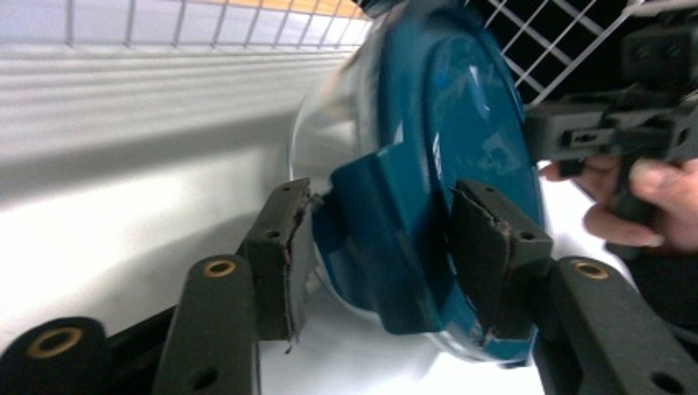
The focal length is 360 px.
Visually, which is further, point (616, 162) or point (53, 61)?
point (616, 162)

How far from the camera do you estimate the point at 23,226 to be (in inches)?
4.42

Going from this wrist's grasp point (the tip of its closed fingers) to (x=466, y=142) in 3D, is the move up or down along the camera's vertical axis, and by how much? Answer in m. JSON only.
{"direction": "up", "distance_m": 0.030}

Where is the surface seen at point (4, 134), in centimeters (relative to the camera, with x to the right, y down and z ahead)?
(-12.3, -2.3, 12.7)

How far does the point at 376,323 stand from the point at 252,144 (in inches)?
4.37

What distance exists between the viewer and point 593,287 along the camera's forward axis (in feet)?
0.205

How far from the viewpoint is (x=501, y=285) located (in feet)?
0.247

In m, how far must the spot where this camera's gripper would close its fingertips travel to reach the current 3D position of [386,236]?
0.019

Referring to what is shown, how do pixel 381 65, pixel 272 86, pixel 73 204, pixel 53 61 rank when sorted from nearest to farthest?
pixel 381 65
pixel 73 204
pixel 53 61
pixel 272 86

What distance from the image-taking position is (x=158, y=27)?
0.205 metres

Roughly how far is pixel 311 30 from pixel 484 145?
18.6 centimetres

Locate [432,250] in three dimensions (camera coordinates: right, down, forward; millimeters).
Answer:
(23, 15, 98)

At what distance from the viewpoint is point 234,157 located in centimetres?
17.6

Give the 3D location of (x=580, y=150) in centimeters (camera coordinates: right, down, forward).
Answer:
(12.3, -2.5, 18.9)

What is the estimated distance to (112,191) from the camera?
0.438 feet

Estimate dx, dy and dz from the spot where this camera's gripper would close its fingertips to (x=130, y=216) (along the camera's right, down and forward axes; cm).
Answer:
(-9.0, -0.1, 1.8)

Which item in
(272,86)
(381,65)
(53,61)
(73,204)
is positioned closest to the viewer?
(381,65)

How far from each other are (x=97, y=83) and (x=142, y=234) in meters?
0.083

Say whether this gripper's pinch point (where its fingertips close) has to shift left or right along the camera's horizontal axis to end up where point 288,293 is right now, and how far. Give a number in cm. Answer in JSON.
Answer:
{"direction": "left", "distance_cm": 2.2}

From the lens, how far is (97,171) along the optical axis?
5.33 inches

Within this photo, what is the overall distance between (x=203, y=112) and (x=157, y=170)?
0.158ft

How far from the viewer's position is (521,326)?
0.078 metres

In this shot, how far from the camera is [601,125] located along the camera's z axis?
18.8 cm

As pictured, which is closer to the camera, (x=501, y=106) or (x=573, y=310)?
(x=573, y=310)

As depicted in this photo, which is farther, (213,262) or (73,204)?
(73,204)

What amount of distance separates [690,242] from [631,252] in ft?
0.101

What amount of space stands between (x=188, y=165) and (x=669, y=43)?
275 millimetres
